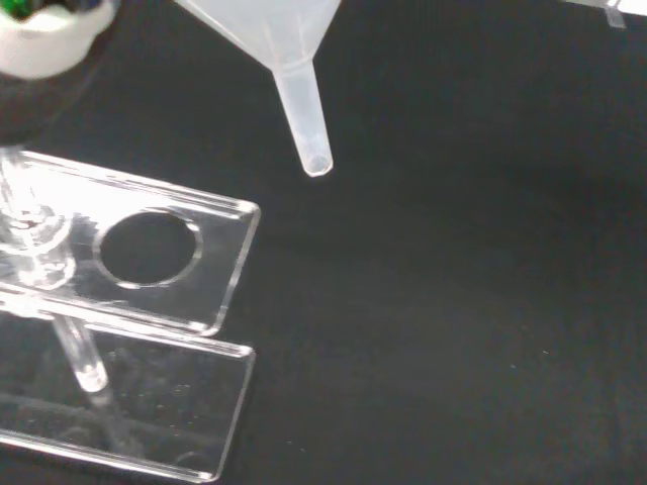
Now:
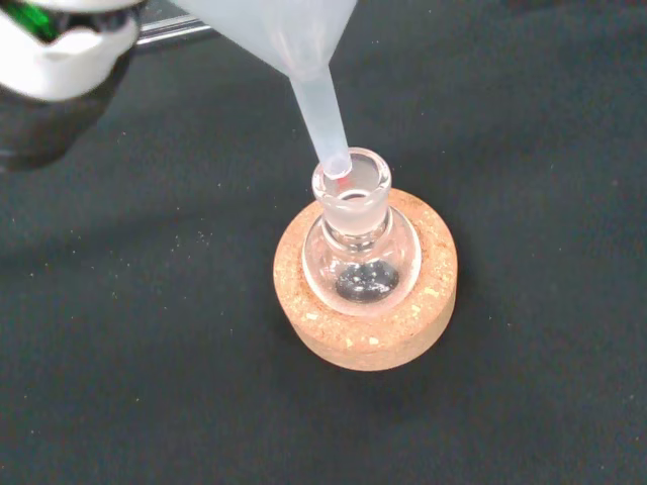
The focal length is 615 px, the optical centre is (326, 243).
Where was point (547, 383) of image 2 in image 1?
out of view
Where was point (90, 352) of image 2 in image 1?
out of view
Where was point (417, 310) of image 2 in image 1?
out of view
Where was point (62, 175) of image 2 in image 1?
out of view
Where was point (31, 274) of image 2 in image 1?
out of view
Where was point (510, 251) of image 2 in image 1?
out of view
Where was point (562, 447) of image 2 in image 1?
out of view
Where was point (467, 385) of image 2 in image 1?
out of view
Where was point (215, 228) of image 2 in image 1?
out of view
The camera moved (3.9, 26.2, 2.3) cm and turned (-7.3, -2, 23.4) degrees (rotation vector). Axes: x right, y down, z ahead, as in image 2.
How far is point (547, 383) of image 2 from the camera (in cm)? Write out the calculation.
Match in image 1: out of view, so can't triangulate
Depth by eye ~ 25.7 cm
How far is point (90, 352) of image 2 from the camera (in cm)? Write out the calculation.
Match in image 1: out of view, so can't triangulate
Depth by eye ~ 29.6 cm
